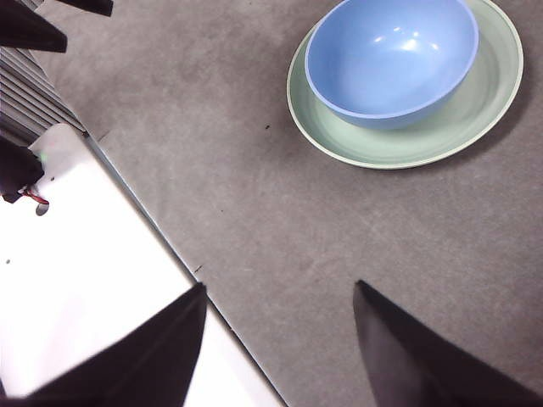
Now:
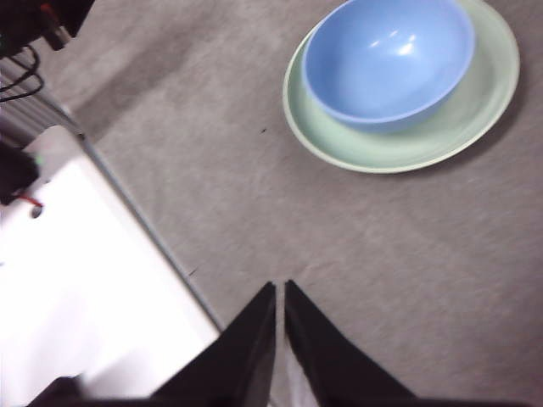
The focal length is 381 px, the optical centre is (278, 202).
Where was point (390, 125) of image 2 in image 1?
[396, 120]
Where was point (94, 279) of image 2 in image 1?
[99, 277]
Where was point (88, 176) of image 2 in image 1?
[92, 174]
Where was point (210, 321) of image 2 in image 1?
[219, 317]
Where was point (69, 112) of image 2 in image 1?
[73, 110]
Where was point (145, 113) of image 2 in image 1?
[148, 110]
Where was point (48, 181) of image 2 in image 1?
[54, 178]
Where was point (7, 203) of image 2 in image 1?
[13, 201]
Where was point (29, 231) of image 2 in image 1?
[33, 229]
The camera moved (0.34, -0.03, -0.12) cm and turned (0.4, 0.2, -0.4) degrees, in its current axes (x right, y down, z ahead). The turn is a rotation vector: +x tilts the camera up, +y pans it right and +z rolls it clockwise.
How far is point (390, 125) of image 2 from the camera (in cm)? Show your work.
Match in image 1: (396, 120)
Lens distortion: small
With the camera's turn undone = (396, 120) rotated by (-0.4, -0.2, 0.4) degrees = (395, 124)
Parallax in x = 395 − 390 = 5 px, too small to triangulate
Estimated depth ≈ 29.6 cm
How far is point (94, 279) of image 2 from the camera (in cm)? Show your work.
Match in image 1: (99, 277)
Lens distortion: small
With the camera's turn undone = (99, 277) rotated by (-0.4, -0.2, 0.4) degrees = (97, 279)
Parallax in x = 97 − 94 = 3 px, too small to triangulate
Estimated depth ≈ 38.6 cm
